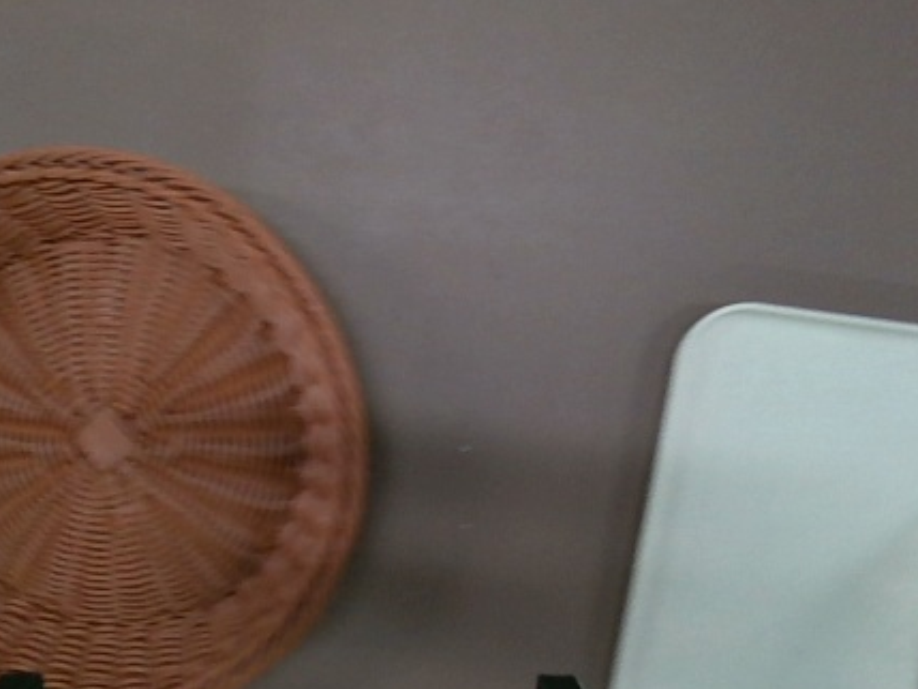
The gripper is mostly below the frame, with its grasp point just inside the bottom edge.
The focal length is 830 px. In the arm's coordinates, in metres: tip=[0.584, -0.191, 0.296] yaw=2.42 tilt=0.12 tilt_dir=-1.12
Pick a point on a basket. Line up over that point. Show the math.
Basket: at (88, 420)
Going straight down, the gripper lands at: (394, 452)
Gap right in the picture ≈ -0.165 m
Gap up in the picture ≈ 0.018 m
Picture right, in the arm's axes = (cos(yaw), sin(yaw)) = (cos(2.42), sin(2.42)) = (-0.751, 0.661)
Picture up, in the arm's axes = (-sin(yaw), cos(yaw)) = (-0.661, -0.751)
Move = gap right × picture right + gap up × picture up = -0.165 × (-0.751, 0.661) + 0.018 × (-0.661, -0.751) = (0.112, -0.123) m
Target = tip + move = (0.584, -0.191) + (0.112, -0.123) = (0.696, -0.314) m
Length of the move = √(0.112² + (-0.123)²) = 0.166 m
Already lined up (within 0.02 m)? 0.166 ≥ 0.02, so no
